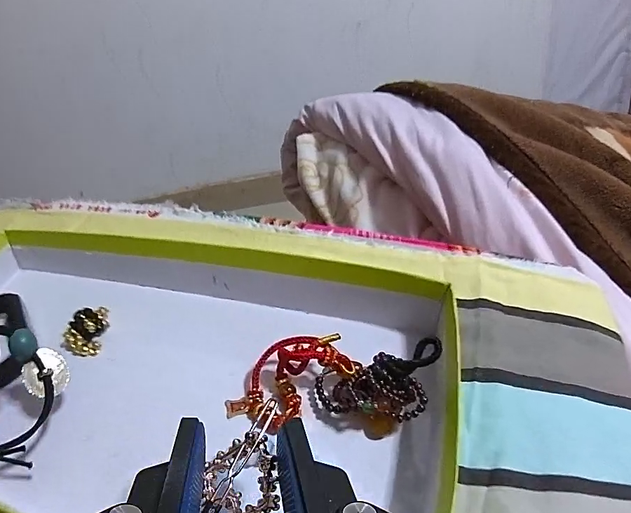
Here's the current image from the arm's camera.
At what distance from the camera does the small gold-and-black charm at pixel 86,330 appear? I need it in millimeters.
192
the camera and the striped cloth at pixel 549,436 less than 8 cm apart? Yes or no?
No.
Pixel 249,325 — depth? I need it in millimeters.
212
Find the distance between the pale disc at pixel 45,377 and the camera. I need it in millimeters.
156
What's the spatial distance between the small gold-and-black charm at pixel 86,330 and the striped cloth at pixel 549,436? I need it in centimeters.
22.8
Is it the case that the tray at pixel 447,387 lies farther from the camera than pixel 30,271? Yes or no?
No.
